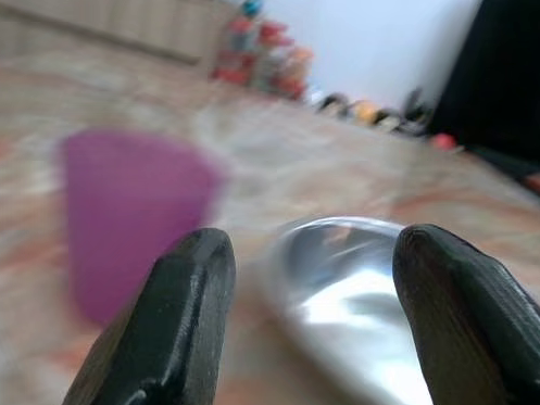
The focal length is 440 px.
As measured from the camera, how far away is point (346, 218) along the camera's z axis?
0.286 metres

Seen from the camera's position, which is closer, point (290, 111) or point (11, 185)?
point (11, 185)

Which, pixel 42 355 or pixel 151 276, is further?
pixel 42 355

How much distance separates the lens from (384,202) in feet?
1.651

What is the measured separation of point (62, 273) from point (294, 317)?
0.443 feet

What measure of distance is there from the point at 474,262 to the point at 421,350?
0.024 meters

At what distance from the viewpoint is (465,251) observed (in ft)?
0.260

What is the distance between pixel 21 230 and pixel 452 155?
0.819 metres

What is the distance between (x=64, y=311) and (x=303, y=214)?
233 mm

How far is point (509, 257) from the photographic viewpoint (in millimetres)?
447

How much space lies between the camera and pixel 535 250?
1.614ft

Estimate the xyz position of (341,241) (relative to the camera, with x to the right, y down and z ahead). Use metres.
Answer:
(0.046, 0.026, 0.281)

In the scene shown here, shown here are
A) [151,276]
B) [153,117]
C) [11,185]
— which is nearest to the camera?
[151,276]

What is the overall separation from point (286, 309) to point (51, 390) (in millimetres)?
104

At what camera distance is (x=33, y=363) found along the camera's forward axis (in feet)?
0.619

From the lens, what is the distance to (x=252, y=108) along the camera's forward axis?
757 mm

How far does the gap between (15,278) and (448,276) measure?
0.754ft

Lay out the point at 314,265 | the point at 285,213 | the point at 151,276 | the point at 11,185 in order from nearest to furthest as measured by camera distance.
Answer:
1. the point at 151,276
2. the point at 314,265
3. the point at 11,185
4. the point at 285,213

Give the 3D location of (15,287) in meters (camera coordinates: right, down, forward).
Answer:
(-0.130, 0.044, 0.227)

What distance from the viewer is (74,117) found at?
1.587ft

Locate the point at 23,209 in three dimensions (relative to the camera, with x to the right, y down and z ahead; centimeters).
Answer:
(-16.4, 0.5, 29.5)

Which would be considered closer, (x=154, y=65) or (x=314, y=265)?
(x=314, y=265)

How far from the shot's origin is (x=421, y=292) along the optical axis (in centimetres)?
8.6
